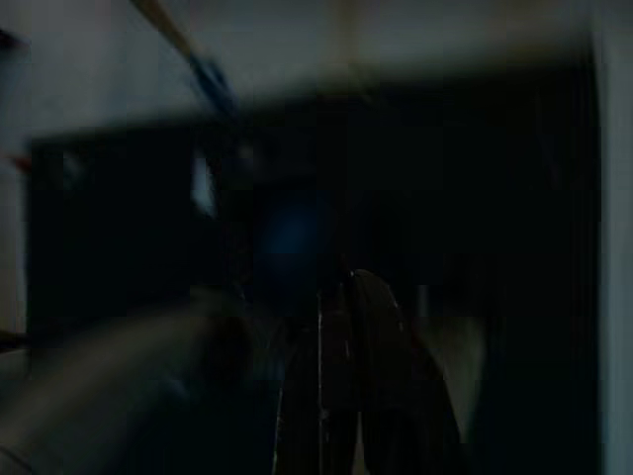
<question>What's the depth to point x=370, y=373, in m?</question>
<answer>0.071 meters</answer>
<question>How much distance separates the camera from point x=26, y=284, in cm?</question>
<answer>89.7 centimeters</answer>
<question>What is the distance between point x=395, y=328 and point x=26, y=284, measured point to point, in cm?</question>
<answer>106.0 centimeters</answer>
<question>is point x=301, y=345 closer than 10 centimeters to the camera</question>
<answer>yes</answer>
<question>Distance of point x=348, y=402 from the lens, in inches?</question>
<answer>2.7 inches</answer>
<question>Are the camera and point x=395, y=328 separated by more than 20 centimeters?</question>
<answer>no</answer>
